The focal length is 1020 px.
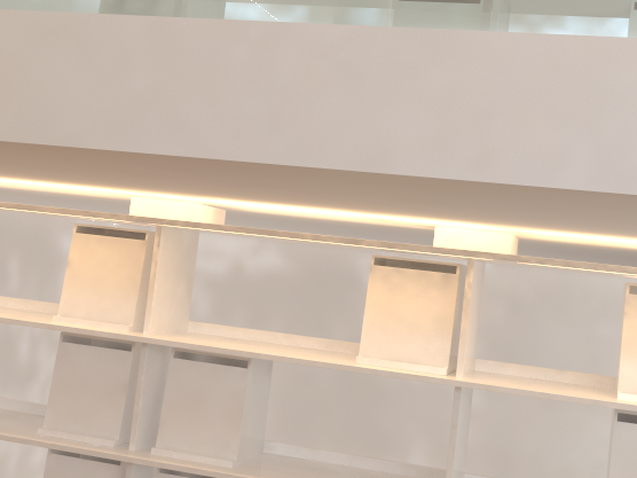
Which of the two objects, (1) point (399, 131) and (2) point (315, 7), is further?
(2) point (315, 7)

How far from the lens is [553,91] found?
145 cm

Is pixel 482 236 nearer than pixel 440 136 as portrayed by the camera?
No

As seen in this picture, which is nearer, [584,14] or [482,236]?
[584,14]

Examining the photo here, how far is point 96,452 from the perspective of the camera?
9.36 ft

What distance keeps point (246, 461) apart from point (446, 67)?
1750 mm

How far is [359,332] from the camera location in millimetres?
6961

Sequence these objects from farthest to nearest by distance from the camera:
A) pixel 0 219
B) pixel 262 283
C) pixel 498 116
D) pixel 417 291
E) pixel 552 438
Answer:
pixel 262 283
pixel 552 438
pixel 0 219
pixel 417 291
pixel 498 116

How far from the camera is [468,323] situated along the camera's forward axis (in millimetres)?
2689

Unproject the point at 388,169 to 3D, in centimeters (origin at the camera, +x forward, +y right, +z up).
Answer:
(151, 10, 10)

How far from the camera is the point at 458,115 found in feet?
4.86

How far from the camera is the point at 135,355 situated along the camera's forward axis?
301 cm

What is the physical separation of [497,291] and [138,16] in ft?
17.6

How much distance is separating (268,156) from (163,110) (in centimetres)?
19

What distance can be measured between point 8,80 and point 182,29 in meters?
0.32

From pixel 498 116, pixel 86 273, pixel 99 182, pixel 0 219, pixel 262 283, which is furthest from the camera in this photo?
pixel 262 283

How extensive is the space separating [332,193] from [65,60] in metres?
0.61

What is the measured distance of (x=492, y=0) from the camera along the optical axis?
159 cm

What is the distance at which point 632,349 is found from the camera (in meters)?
2.62

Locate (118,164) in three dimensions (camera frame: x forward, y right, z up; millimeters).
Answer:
(1896, -374, 140)

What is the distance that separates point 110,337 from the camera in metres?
2.86

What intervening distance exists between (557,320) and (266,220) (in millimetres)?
3398

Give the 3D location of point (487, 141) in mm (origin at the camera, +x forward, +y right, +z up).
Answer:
(1470, 245, 142)
